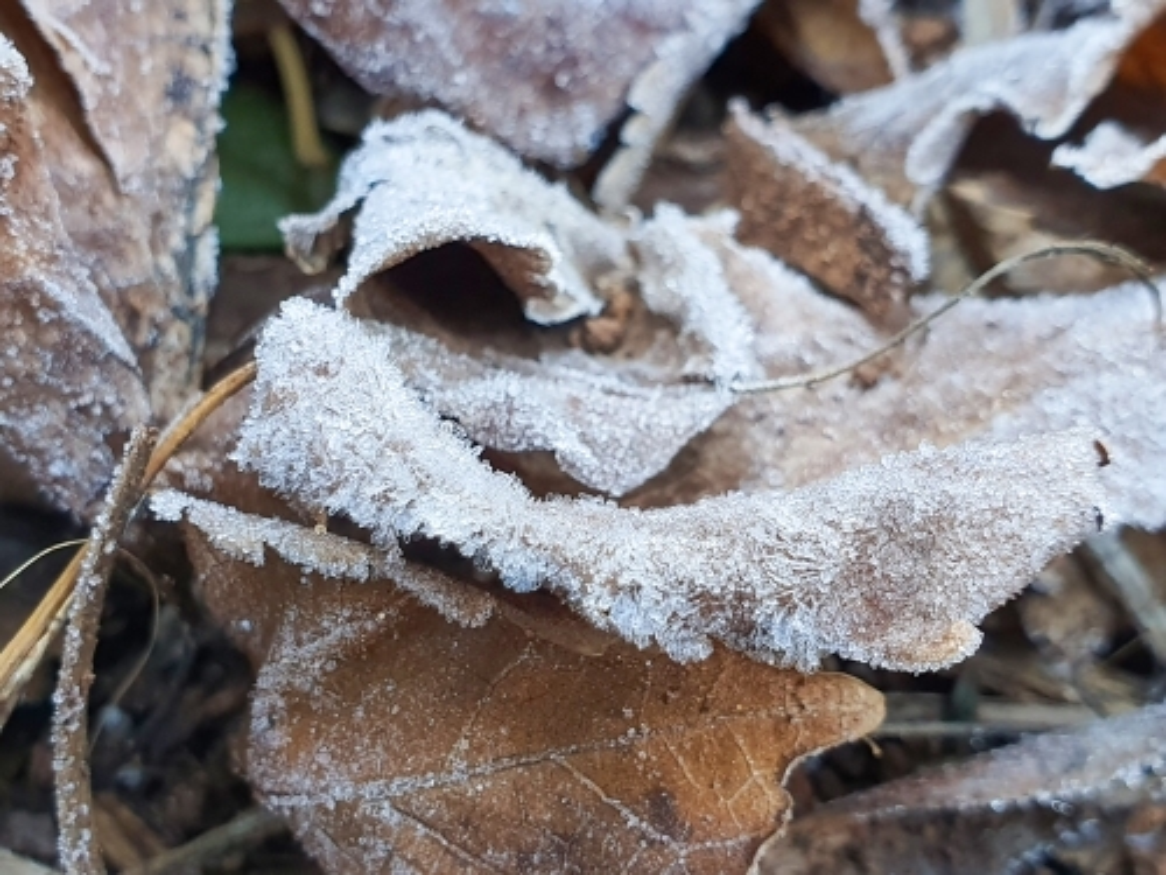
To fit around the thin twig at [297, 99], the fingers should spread 0.3 centimetres.
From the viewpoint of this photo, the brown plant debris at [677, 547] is 13.1 centimetres away.
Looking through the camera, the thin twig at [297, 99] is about 17.9 centimetres away.
